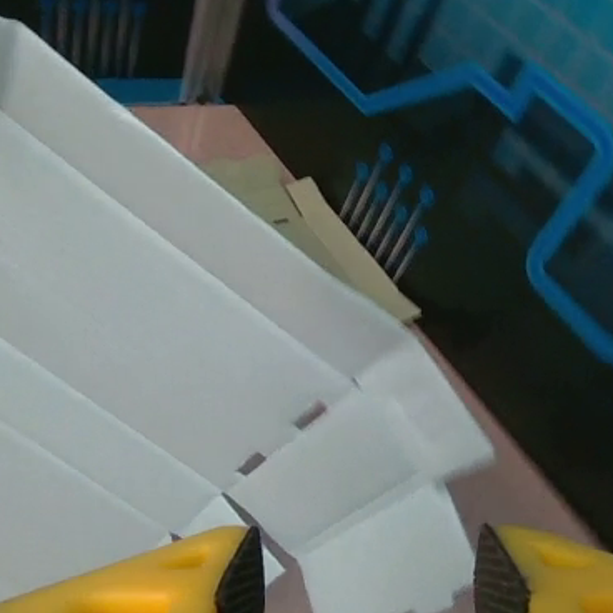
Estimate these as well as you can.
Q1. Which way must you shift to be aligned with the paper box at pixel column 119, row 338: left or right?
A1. Left.

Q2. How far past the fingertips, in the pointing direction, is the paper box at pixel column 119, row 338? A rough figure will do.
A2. 6 in.

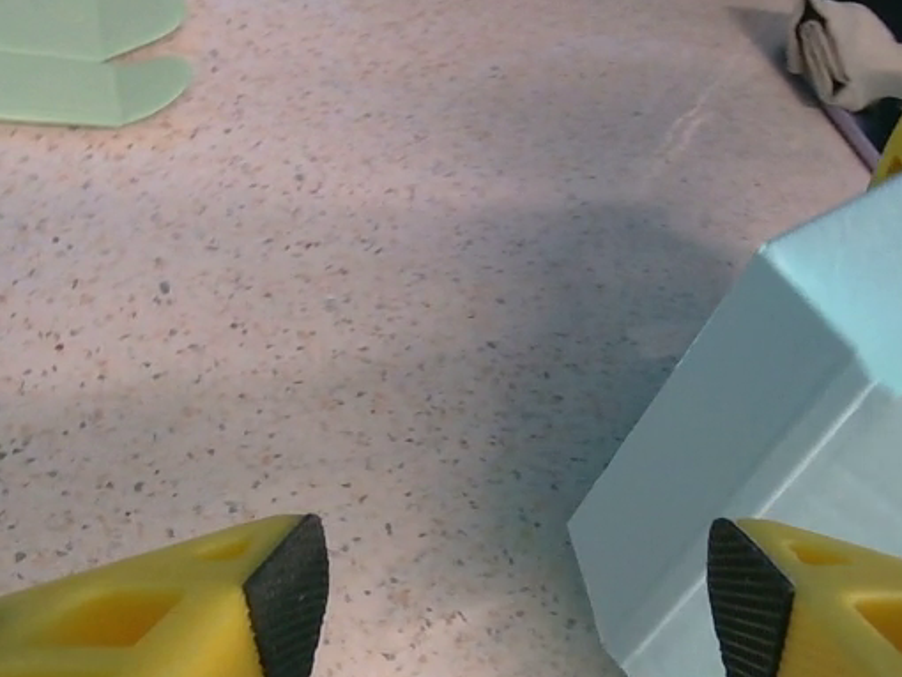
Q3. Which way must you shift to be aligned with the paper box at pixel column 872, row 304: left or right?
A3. Right.

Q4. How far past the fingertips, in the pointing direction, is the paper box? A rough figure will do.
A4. 3 in.

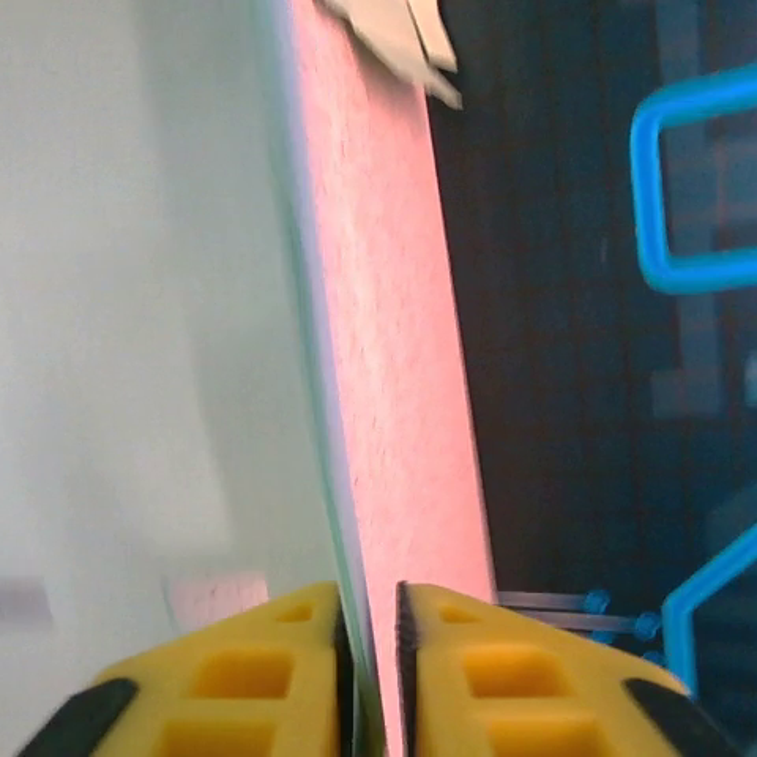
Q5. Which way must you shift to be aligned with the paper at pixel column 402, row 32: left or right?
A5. Right.

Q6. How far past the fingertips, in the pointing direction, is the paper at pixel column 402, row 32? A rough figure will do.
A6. 16 in.

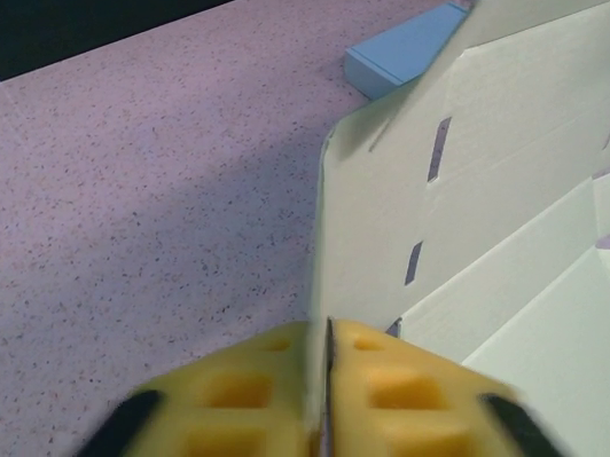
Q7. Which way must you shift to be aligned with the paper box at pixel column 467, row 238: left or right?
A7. Right.

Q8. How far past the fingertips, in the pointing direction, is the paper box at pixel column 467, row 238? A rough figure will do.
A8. 3 in.

